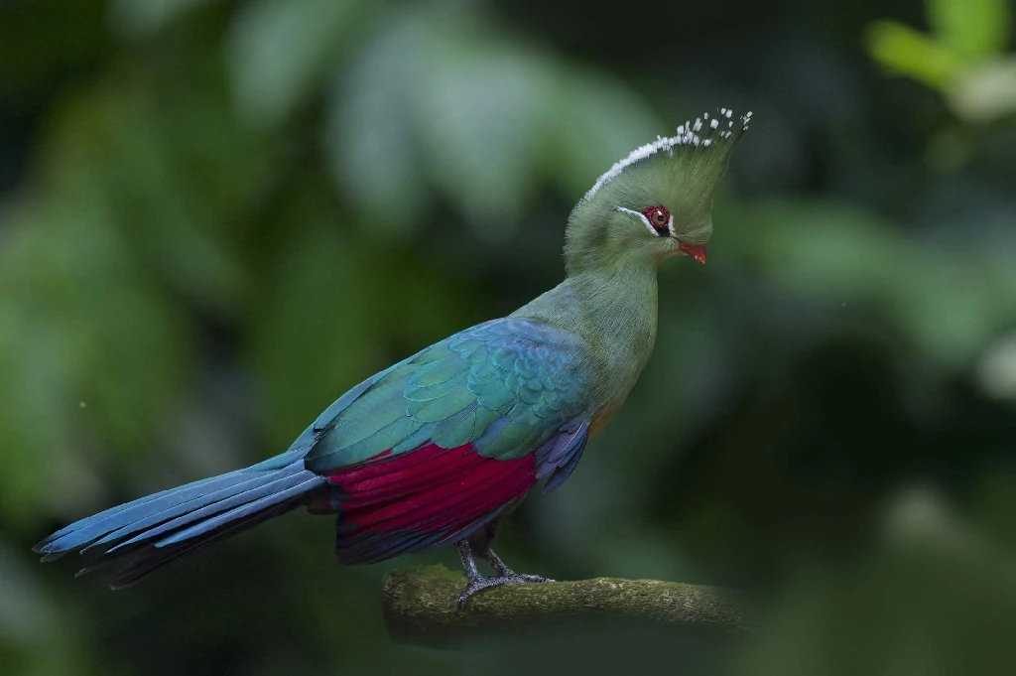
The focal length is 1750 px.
The camera is separated from the bird at (460, 397) by 93 centimeters.
Straight-line distance, the tree branch at (546, 605) to the bird at (460, 397): 12 centimeters.
In this image, the depth of the tree branch at (546, 605) is roughly 92 centimeters.
Looking through the camera, the spot at pixel (394, 469) is about 89 centimeters away.
The segment joining the spot at pixel (694, 164) and the spot at pixel (394, 469) has a length of 23 centimeters.
Relative to the camera, the spot at pixel (694, 164) sits at a depth of 94 centimeters.
The vector from the spot at pixel (475, 458) to the spot at pixel (371, 464) has a length of 6 centimeters.
